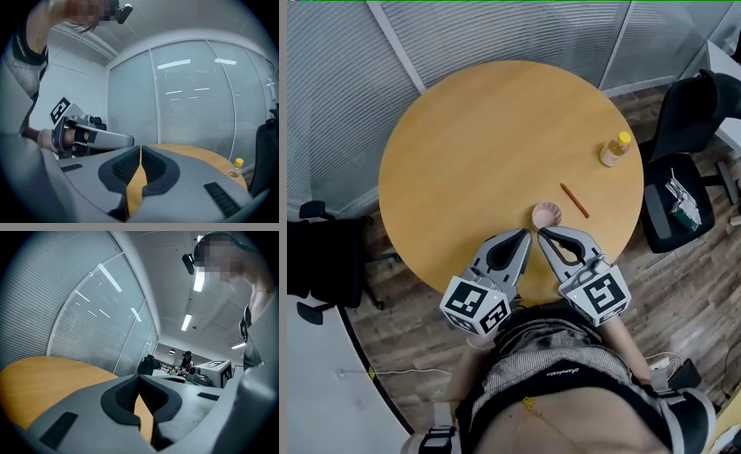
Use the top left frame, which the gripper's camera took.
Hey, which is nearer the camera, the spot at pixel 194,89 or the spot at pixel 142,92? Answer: spot at pixel 194,89
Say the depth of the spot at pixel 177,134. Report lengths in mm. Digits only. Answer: 775
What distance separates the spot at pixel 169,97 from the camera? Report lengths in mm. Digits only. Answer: 837
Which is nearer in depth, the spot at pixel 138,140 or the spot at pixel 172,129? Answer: spot at pixel 172,129
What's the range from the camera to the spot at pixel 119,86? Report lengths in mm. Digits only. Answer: 1275
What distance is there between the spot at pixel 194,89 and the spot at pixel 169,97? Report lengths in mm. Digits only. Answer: 350
